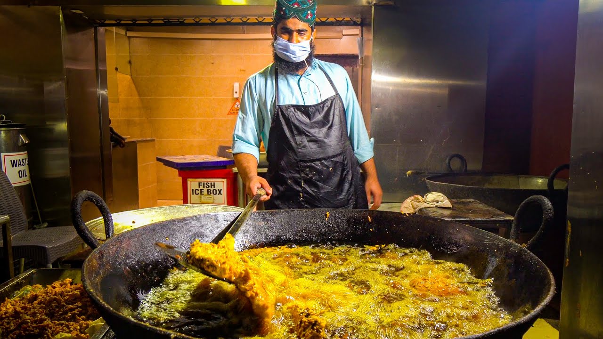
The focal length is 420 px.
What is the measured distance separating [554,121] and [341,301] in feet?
10.3

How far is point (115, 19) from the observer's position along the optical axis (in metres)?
3.93

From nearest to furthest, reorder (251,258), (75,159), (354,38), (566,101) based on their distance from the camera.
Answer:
(251,258)
(566,101)
(75,159)
(354,38)

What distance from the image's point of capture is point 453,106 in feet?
11.6

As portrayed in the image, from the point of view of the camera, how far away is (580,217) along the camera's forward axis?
1.42 metres

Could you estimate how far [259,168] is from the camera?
4.07 meters

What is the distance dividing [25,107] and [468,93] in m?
3.88

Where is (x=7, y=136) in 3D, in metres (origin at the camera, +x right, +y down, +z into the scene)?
(-2.38, -0.27, 3.41)

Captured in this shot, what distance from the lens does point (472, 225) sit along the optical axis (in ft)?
6.39

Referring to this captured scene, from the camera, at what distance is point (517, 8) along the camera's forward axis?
3.50m

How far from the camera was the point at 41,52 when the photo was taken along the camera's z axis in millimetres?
3664

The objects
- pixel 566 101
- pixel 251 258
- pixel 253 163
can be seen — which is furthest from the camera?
pixel 566 101

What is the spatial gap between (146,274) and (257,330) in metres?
0.48

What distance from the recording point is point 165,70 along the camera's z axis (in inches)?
259

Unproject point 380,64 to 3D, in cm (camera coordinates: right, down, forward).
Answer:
(65, -85, 342)

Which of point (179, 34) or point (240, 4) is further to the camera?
point (179, 34)

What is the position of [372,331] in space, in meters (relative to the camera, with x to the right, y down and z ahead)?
(0.17, 0.38, 0.98)

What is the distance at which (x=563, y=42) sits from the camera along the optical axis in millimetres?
3318

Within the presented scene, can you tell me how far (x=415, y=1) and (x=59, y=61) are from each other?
3.07m

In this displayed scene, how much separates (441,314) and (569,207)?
757mm

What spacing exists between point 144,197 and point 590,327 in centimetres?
601

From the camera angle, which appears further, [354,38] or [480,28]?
[354,38]

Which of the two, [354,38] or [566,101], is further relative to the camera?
[354,38]
